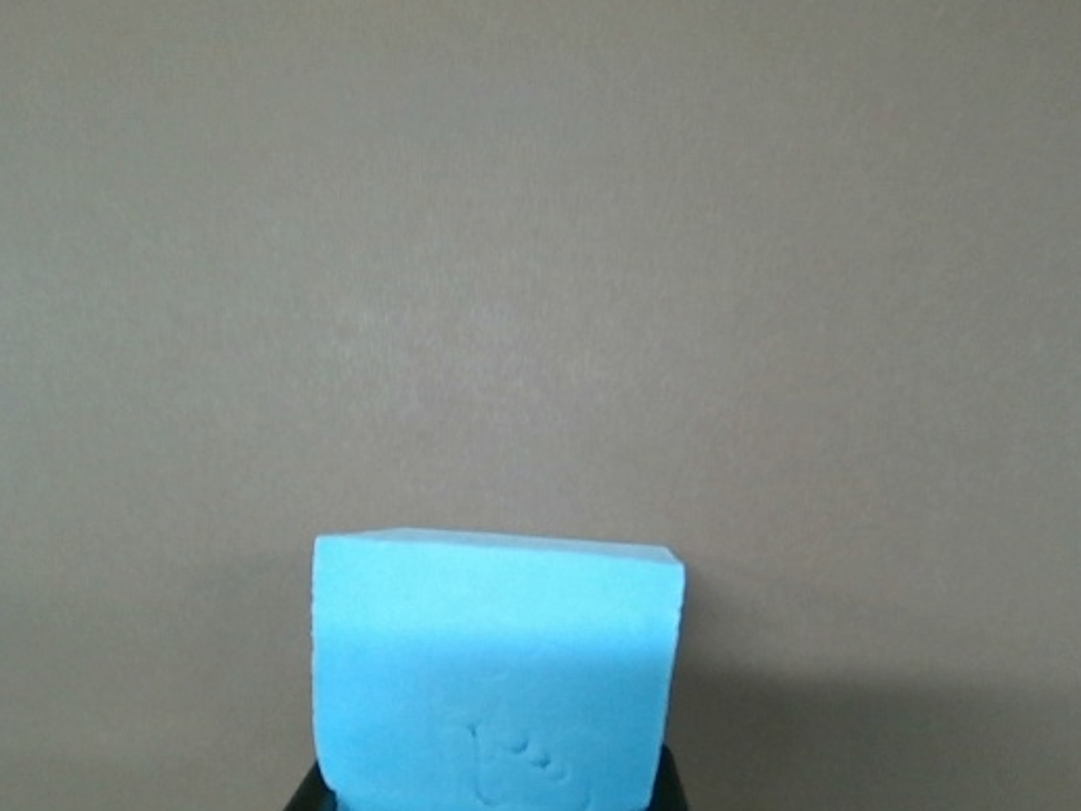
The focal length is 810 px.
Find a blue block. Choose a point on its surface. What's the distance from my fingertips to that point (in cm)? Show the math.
Where the fingertips would meet: at (502, 786), depth ≈ 16.4 cm
Blue block: at (493, 671), depth ≈ 13.4 cm
Ahead = object depth - fingertip depth = 13.4 - 16.4 = -3.0 cm
Right of the fingertips ≈ 0.0 cm
Down from the fingertips ≈ -3.0 cm
Distance = √(ahead² + right² + down²) = √((-3.0)² + 0.0² + (-3.0)²) = 4.2 cm
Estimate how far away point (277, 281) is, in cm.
20.2
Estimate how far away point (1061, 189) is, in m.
0.191
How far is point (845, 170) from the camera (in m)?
0.195
